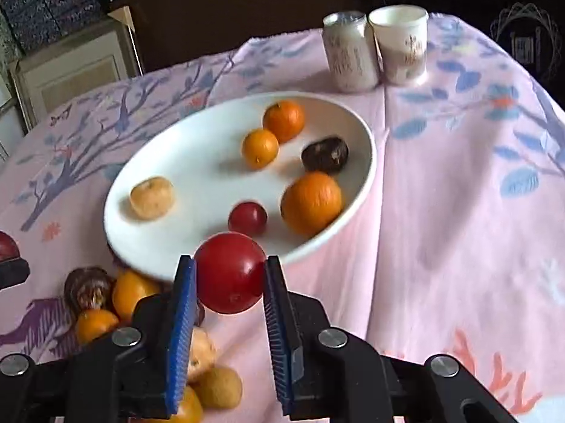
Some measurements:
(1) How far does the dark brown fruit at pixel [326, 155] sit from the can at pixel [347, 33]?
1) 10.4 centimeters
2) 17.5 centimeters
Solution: 2
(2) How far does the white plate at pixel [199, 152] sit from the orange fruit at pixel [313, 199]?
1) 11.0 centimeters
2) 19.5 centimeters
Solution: 2
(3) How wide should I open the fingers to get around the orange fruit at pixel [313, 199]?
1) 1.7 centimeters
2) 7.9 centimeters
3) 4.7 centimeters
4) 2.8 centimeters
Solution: 3
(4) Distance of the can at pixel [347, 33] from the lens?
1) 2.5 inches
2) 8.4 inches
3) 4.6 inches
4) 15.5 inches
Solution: 4
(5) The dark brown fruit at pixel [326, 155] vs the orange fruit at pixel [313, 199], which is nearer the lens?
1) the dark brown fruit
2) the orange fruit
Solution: 2
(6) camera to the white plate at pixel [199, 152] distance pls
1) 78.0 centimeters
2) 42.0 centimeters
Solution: 2
